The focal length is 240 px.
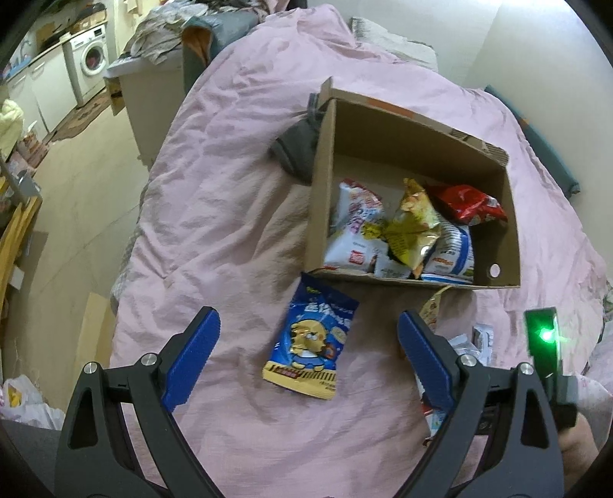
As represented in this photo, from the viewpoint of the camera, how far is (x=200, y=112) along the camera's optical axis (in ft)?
0.97

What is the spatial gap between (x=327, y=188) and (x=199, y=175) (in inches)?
8.07

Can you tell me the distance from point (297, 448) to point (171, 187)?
0.33 metres

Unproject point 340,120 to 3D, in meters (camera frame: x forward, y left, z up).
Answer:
(0.244, -0.037, 0.144)

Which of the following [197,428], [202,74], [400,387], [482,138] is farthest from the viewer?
[482,138]

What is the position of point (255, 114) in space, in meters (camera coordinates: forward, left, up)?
(0.365, 0.092, 0.232)

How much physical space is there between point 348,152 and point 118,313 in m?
0.35

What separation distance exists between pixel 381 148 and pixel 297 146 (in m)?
0.12

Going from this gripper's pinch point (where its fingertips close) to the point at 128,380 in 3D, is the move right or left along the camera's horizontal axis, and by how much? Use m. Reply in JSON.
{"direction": "left", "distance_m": 0.059}

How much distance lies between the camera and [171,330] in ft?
0.63

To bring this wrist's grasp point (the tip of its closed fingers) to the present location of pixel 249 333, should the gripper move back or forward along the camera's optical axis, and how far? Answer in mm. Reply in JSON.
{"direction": "forward", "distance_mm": 82}

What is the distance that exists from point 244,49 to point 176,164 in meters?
0.29

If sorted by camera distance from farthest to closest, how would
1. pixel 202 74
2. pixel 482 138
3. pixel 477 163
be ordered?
pixel 482 138 > pixel 202 74 > pixel 477 163

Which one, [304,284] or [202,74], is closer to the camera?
[304,284]

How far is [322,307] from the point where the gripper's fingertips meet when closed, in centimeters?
8.5

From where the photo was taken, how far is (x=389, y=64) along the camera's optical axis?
74.1 cm

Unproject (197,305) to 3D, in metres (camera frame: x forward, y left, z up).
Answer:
(0.211, 0.110, -0.058)

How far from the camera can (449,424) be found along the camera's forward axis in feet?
0.14

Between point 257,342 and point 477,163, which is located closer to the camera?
point 257,342

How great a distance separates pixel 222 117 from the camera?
0.34m

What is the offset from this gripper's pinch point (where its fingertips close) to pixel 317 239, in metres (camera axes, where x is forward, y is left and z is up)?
(0.079, -0.008, 0.040)

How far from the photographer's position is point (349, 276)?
0.19 m

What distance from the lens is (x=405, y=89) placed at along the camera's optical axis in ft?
2.14

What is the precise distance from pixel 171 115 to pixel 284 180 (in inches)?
23.60

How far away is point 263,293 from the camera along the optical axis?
235 mm

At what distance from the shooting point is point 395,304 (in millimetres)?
263

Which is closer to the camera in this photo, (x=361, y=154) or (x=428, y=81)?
(x=361, y=154)
